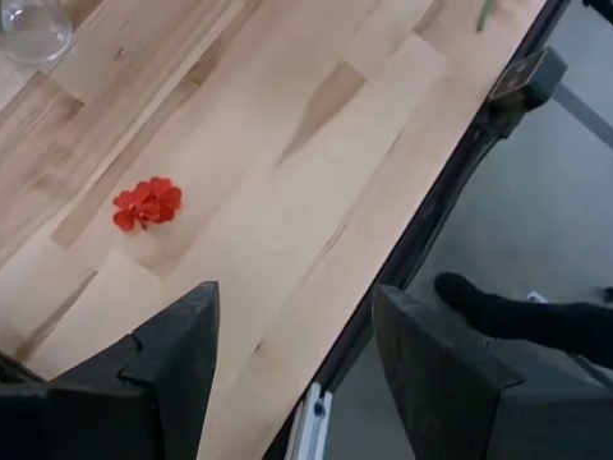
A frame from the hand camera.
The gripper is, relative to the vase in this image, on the right.
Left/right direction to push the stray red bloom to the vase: left.
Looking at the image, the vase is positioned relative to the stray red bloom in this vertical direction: up.
